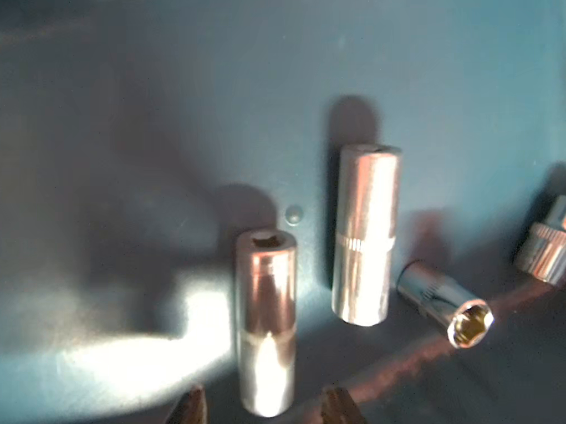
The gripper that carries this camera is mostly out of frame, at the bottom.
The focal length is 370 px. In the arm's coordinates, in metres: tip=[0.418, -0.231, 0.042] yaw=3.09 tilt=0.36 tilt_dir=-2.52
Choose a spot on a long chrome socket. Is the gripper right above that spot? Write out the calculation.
Long chrome socket: pixel (266, 327)
Going straight down, the gripper lands at: (252, 378)
Error right in the picture ~ 0.003 m
Error up in the picture ~ 0.015 m
Picture right, in the arm's axes = (cos(yaw), sin(yaw)) = (cos(3.09), sin(3.09)) = (-0.999, 0.052)
Picture up, in the arm's axes = (-sin(yaw), cos(yaw)) = (-0.052, -0.999)
Move = error right * picture right + error up * picture up = 0.003 * (-0.999, 0.052) + 0.015 * (-0.052, -0.999) = (-0.004, -0.015) m
Target = tip + move = (0.418, -0.231) + (-0.004, -0.015) = (0.414, -0.246) m
Length of the move = sqrt((-0.004)**2 + (-0.015)**2) = 0.016 m
Lined up (within 0.02 m)? 0.016 < 0.02, so yes
